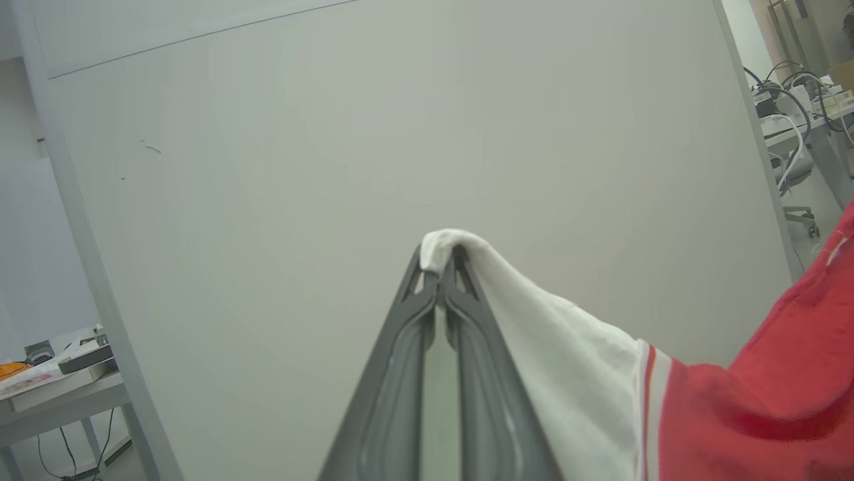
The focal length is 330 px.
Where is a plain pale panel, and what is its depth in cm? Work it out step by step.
Pixel: (399, 133)
Edges: (102, 260), (745, 77)
Size in the image = sqrt((745 - 102)^2 + (260 - 77)^2) = 669 px
True size: about 116.3 cm
Depth = focal length * true size / size in the image = 330 * 116.3 / 669 = 57.4 cm
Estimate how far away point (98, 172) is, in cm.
47.5
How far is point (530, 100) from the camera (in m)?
0.55
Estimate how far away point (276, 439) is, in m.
0.49
